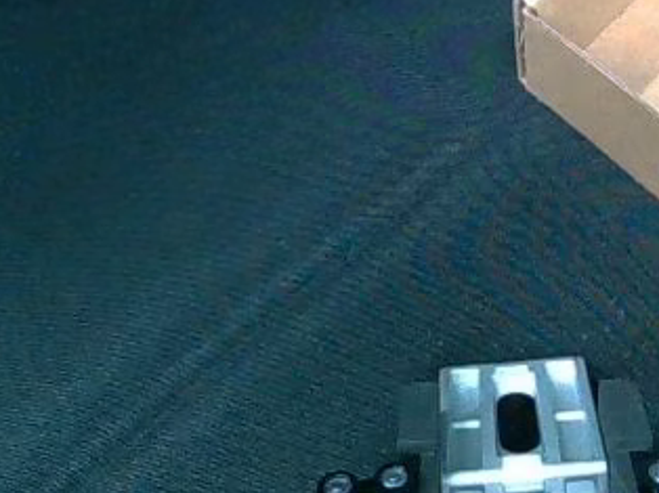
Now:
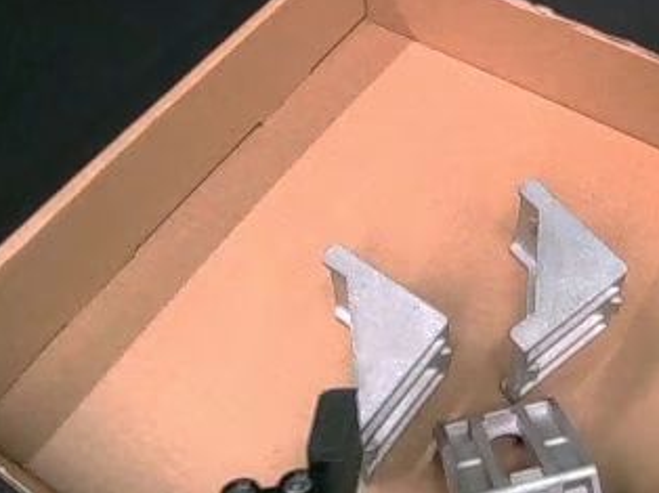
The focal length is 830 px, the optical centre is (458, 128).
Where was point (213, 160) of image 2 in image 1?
out of view
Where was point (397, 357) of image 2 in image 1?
out of view
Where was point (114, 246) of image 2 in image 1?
out of view
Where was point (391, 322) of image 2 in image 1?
out of view
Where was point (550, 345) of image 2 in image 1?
out of view
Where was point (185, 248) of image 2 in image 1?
out of view
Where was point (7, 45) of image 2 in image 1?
out of view
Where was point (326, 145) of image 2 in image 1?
out of view
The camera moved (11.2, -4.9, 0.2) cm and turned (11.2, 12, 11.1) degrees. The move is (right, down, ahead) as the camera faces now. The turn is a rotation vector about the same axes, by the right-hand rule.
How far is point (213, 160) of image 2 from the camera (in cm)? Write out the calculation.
Same point in image 1: out of view, so can't triangulate
Depth by eye ≈ 28.2 cm
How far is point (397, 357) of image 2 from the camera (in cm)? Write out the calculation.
Same point in image 1: out of view, so can't triangulate
Depth by eye ≈ 20.3 cm
